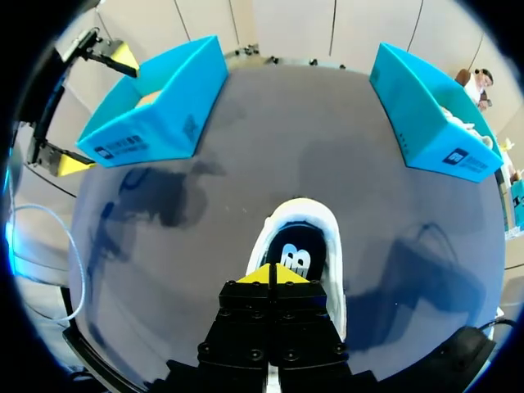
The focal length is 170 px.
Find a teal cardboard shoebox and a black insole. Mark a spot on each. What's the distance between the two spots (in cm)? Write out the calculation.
Teal cardboard shoebox: pixel (137, 127), depth ≈ 19.5 cm
Black insole: pixel (297, 247), depth ≈ 14.4 cm
Gap in the image plane ≈ 29.1 cm
Depth gap = 19.5 − 14.4 = 5.1 cm
Distance = √(gap in the image plane² + depth gap²) = √(29.1² + 5.1²) = 29.5 cm
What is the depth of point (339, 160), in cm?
26.8
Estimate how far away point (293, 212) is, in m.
0.126
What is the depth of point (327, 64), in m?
0.415
